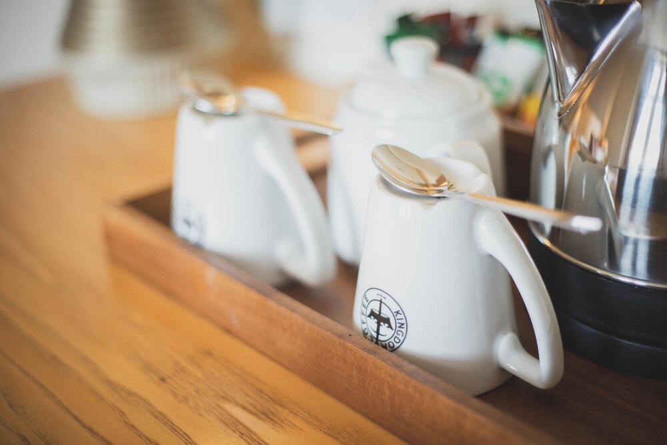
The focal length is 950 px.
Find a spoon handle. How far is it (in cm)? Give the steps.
Location: (533, 211)
Endpoints: (442, 193), (601, 227)
Size in pixels = sqrt((601 - 442)^2 + (227 - 193)^2) = 163 px
Real size ≈ 7.1 cm
Distance from the camera = focal length * real size / size in pixels = 950 * 7.1 / 163 = 41.4 cm
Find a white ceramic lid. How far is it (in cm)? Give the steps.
Location: (415, 85)
Endpoints: (350, 89), (478, 83)
Size in pixels = sqrt((478 - 350)^2 + (89 - 83)^2) = 128 px
Real size ≈ 7.4 cm
Distance from the camera = focal length * real size / size in pixels = 950 * 7.4 / 128 = 54.9 cm
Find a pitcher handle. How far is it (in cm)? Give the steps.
Location: (533, 302)
Endpoints: (495, 210), (547, 387)
Size in pixels = sqrt((547 - 495)^2 + (387 - 210)^2) = 184 px
Real size ≈ 8.6 cm
Distance from the camera = focal length * real size / size in pixels = 950 * 8.6 / 184 = 44.4 cm
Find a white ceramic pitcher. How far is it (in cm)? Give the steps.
Location: (451, 287)
Endpoints: (373, 183), (539, 387)
Size in pixels = sqrt((539 - 373)^2 + (387 - 183)^2) = 263 px
Real size ≈ 12.7 cm
Distance from the camera = focal length * real size / size in pixels = 950 * 12.7 / 263 = 45.9 cm
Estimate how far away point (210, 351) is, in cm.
54.2
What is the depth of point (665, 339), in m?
0.470
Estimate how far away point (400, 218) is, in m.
0.452
